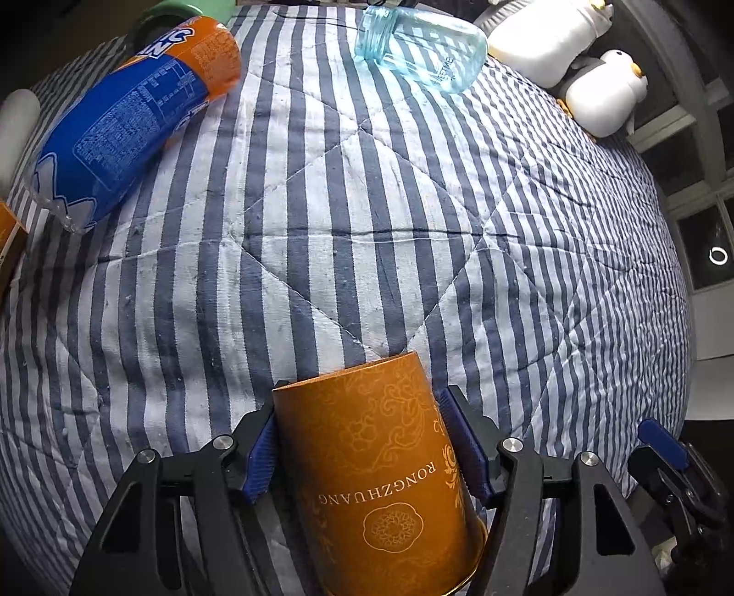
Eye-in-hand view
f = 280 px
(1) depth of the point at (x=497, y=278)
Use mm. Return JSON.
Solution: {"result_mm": 162}
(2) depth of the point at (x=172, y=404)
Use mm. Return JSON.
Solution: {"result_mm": 98}
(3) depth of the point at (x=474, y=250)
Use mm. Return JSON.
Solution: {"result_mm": 160}
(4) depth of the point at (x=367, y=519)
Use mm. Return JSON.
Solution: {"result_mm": 67}
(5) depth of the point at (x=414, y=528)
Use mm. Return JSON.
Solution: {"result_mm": 66}
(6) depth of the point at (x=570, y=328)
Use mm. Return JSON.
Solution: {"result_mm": 184}
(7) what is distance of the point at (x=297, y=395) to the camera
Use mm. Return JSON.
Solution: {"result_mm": 82}
